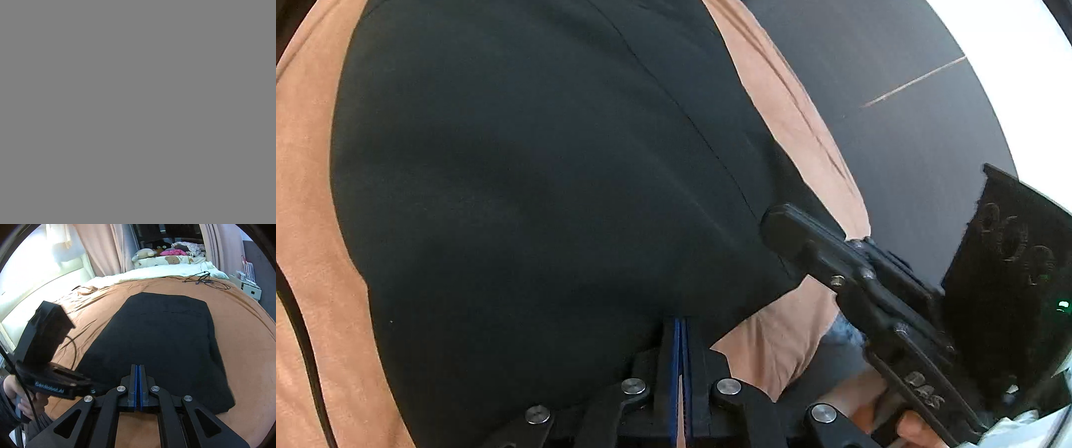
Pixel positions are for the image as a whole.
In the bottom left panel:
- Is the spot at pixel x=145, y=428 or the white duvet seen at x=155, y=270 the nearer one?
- The spot at pixel x=145, y=428.
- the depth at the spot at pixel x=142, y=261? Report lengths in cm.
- Approximately 135 cm.
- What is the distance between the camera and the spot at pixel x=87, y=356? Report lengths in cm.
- Approximately 20 cm.
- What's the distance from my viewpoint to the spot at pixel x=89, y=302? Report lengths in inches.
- Approximately 26 in.
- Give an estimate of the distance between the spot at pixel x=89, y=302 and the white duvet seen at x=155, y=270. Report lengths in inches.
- Approximately 28 in.
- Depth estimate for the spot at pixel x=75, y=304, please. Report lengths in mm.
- Approximately 731 mm.
